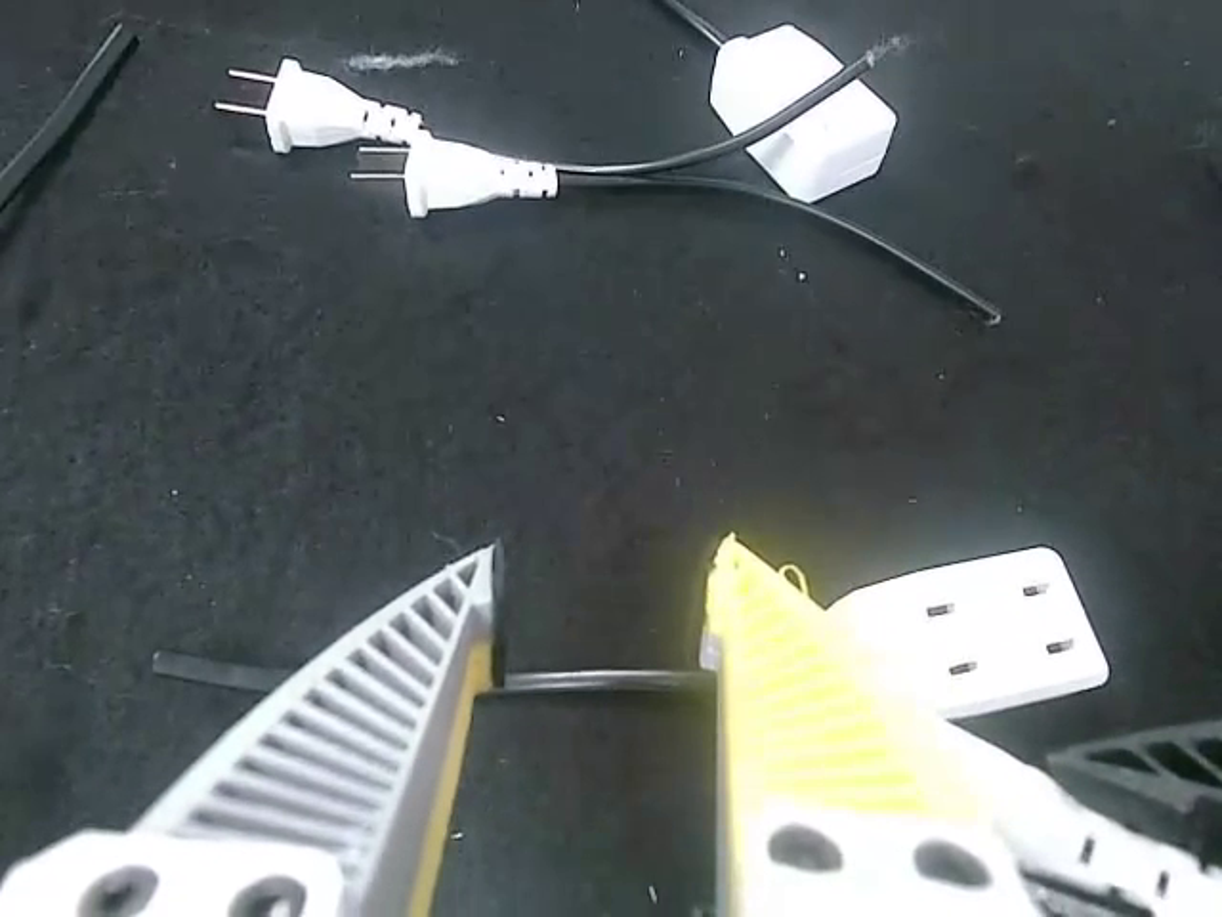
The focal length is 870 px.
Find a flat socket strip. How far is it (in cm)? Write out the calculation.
Location: (974, 627)
Opposite edges: (952, 564), (987, 713)
Apparent span = √((987 − 952)² + (713 − 564)²) = 153 px
Real span ≈ 3.0 cm
Depth = focal length × real span ÷ apparent span = 870 × 3.0 ÷ 153 = 17.1 cm
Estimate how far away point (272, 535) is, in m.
0.19
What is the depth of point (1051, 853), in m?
0.10
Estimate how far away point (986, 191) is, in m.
0.25
